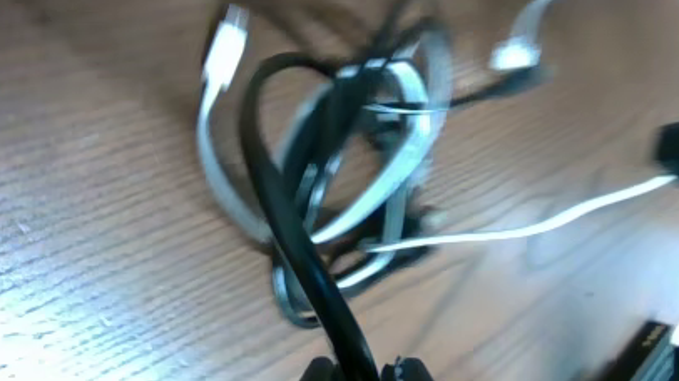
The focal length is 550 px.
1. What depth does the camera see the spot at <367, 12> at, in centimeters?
23.7 centimeters
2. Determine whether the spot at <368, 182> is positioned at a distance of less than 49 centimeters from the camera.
Yes
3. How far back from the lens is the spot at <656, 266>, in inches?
20.6 inches
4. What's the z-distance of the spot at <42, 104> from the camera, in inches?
6.4 inches
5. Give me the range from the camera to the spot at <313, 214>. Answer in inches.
9.1 inches
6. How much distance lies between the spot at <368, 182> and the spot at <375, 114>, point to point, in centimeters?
3.2 centimeters
